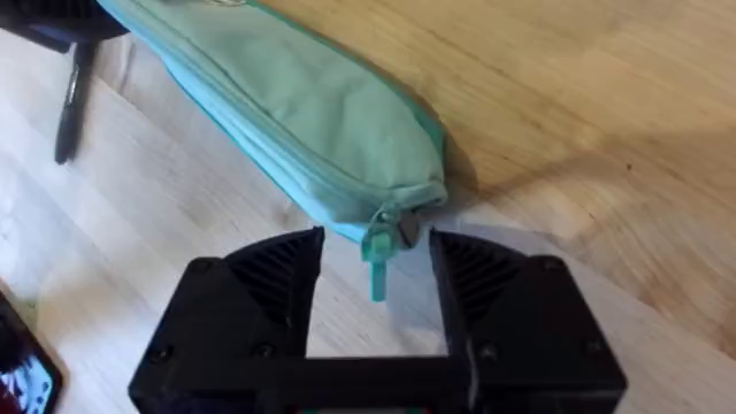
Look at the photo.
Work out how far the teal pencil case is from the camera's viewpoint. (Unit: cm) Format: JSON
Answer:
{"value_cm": 18.9}
